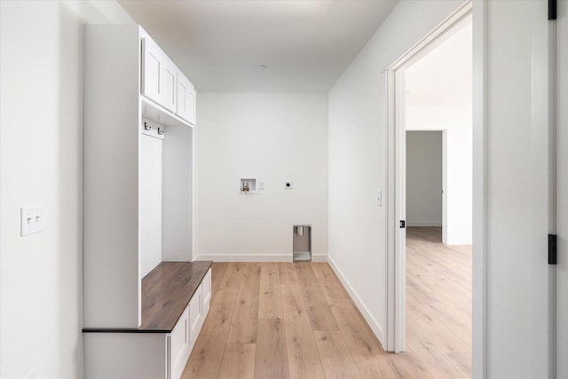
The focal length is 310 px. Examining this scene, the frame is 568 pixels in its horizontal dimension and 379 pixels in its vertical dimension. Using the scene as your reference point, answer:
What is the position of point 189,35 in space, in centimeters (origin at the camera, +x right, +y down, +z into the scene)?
(-83, -135, 271)

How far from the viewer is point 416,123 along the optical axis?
19.4 ft

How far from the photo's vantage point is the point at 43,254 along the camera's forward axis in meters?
1.50

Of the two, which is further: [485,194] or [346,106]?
[346,106]

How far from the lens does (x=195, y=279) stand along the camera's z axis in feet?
8.57

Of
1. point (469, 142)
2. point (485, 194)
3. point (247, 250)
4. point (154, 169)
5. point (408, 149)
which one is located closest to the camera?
point (485, 194)

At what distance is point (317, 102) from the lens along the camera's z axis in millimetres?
4715

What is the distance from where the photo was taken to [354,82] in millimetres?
3281

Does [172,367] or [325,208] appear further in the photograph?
[325,208]

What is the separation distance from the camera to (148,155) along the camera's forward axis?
2.73 metres

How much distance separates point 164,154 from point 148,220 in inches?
26.3

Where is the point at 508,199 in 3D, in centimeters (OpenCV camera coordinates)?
(88, 4, 121)

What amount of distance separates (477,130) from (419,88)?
374 centimetres

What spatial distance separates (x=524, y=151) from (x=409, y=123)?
5.16m

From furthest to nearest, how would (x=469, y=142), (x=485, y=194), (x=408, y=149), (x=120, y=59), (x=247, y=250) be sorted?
1. (x=408, y=149)
2. (x=469, y=142)
3. (x=247, y=250)
4. (x=120, y=59)
5. (x=485, y=194)

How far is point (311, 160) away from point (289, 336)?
2.80m

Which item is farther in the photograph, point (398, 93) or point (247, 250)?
point (247, 250)

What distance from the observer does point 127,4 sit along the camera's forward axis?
2230 mm

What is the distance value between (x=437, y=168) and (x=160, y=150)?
757cm

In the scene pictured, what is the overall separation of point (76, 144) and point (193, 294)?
4.19ft

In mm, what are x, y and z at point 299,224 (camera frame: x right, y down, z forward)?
(238, 531, 4738)

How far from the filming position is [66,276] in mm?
1660

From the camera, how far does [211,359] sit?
2201 mm
